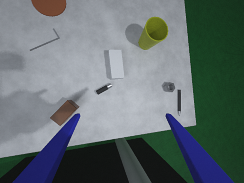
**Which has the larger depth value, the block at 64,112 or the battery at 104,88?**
Depth comparison of the block at 64,112 and the battery at 104,88: the farther is the battery.

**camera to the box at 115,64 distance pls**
The box at 115,64 is at a depth of 31.3 cm.

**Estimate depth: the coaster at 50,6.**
Seen from the camera, the coaster at 50,6 lies at a depth of 30.4 cm.

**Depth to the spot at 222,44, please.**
The camera's distance to the spot at 222,44 comes out to 124.9 cm.

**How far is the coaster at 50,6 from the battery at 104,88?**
As the crow flies, the coaster at 50,6 to the battery at 104,88 is 28.2 cm.

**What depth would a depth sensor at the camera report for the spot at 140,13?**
The distance between the lens and the spot at 140,13 is 36.7 cm.

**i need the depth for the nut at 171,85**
The nut at 171,85 has a depth from the camera of 37.0 cm.

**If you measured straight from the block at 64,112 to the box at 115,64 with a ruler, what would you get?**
As the crow flies, the block at 64,112 to the box at 115,64 is 19.1 cm.

